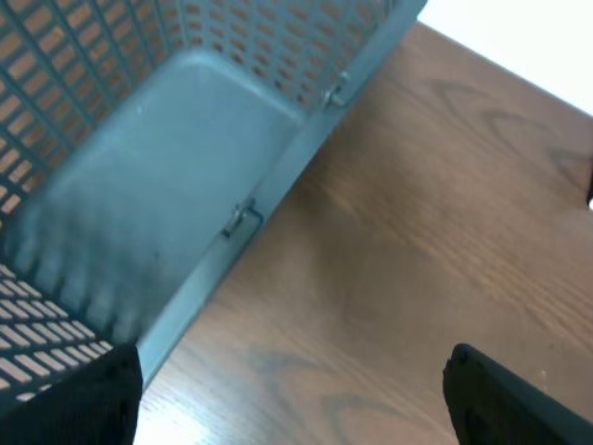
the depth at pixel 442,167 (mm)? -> 565 mm.
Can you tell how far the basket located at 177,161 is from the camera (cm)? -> The basket located at 177,161 sits about 49.6 cm away.
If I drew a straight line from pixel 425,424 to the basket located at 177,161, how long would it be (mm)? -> My estimate is 429 mm.
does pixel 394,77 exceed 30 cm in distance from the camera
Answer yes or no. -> Yes.
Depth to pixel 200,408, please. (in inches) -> Depth: 17.3 in.
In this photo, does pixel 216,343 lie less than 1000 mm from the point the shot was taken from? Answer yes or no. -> Yes.
